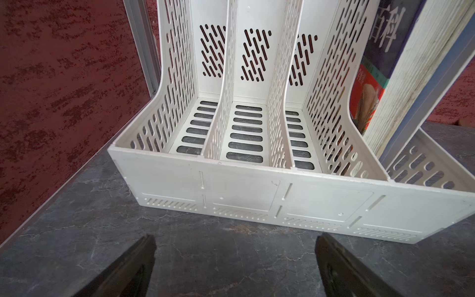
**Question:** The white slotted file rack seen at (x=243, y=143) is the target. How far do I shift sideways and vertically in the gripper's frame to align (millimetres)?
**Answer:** right 13 / down 36

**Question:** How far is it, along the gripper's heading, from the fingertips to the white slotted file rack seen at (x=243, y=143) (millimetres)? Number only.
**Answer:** 195

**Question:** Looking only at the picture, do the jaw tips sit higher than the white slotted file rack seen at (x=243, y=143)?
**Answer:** no

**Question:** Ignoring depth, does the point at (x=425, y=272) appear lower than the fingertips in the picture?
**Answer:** yes

